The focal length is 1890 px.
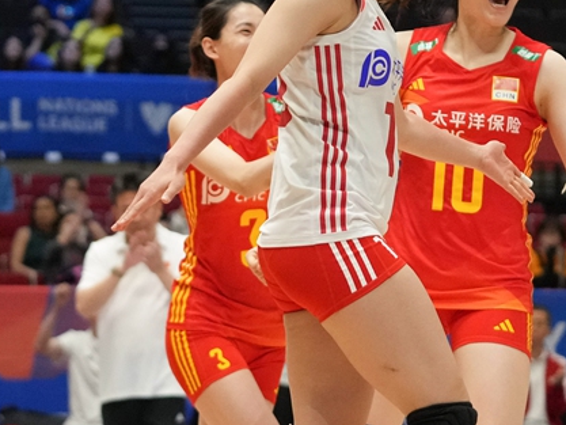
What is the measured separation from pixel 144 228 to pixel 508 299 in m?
2.34

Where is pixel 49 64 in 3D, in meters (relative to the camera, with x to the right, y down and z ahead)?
(-2.06, -1.31, 16.81)

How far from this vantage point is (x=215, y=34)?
609 centimetres

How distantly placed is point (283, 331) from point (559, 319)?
6852 mm

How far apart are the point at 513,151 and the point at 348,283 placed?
53.9 inches

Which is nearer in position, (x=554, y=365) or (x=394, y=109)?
(x=394, y=109)

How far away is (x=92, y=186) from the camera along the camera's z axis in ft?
53.3

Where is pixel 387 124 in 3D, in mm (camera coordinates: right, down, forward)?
(253, -213, 4569)

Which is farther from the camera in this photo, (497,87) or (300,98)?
(497,87)

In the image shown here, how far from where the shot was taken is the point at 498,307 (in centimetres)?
530

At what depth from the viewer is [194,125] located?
411cm

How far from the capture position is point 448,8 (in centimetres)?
678

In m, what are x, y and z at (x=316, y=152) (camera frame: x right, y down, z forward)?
(0.08, -0.14, 4.38)

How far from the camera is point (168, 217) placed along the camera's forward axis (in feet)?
44.3

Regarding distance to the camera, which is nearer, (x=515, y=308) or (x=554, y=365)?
(x=515, y=308)

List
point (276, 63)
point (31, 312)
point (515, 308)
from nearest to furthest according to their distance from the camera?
point (276, 63), point (515, 308), point (31, 312)

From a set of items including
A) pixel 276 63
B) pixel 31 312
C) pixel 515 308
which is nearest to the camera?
pixel 276 63

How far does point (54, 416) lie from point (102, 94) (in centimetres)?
499

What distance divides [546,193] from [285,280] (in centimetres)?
1294

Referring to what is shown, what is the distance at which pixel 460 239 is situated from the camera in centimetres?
540

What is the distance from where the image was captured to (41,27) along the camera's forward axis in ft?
56.3

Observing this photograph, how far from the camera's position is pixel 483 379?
204 inches

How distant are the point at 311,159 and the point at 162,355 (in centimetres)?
473
